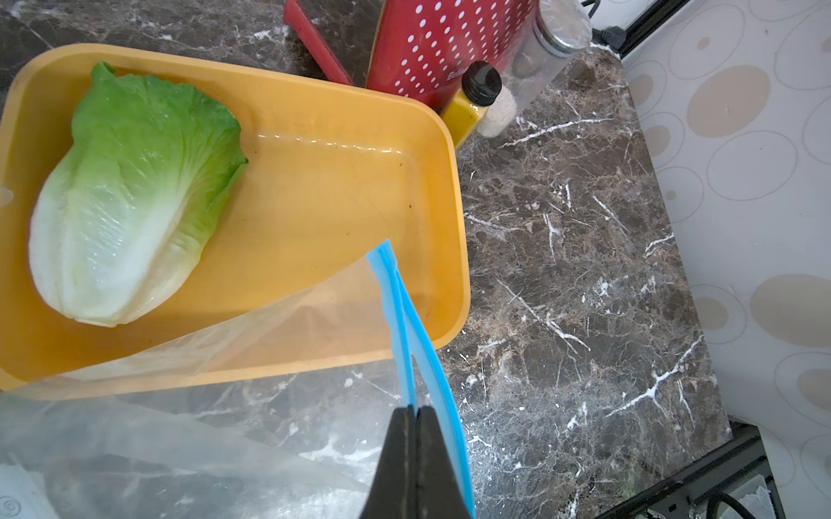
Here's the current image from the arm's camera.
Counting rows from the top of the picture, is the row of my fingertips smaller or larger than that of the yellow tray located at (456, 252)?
Larger
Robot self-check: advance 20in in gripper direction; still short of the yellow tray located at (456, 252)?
No
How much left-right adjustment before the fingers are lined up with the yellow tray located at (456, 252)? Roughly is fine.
Right: 2in
